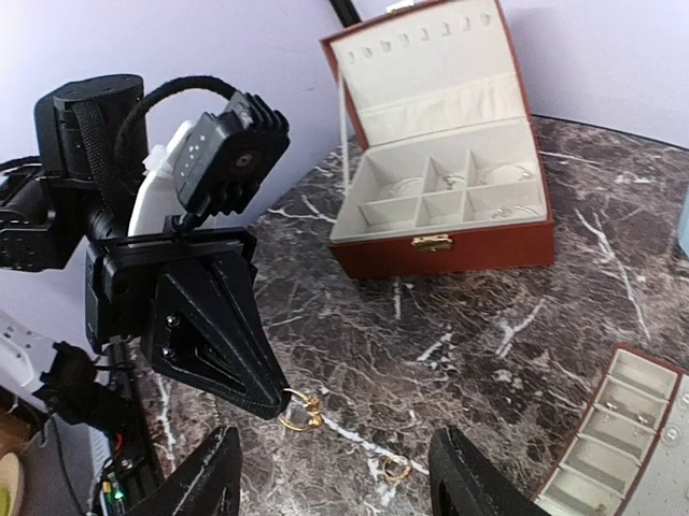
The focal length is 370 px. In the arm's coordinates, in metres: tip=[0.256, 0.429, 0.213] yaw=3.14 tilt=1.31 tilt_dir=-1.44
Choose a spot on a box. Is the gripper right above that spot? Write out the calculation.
Box: pixel (446, 196)
Where the gripper would land: (464, 511)
Gap right in the picture: about 0.058 m (measured in the arm's xy plane; from this camera angle, the point appears left of the landing spot)
Gap up in the picture: about 0.309 m
Picture right, in the arm's axes = (cos(yaw), sin(yaw)) = (cos(3.14), sin(3.14)) = (-1.000, 0.002)
Picture up, in the arm's axes = (-sin(yaw), cos(yaw)) = (-0.002, -1.000)
Move = gap right * picture right + gap up * picture up = 0.058 * (-1.000, 0.002) + 0.309 * (-0.002, -1.000) = (-0.059, -0.309) m
New position = tip + move = (0.256, 0.429) + (-0.059, -0.309) = (0.197, 0.120) m
Distance to move = sqrt((-0.059)^2 + (-0.309)^2) = 0.315 m
Lined up (within 0.02 m)? 0.315 >= 0.02, so no
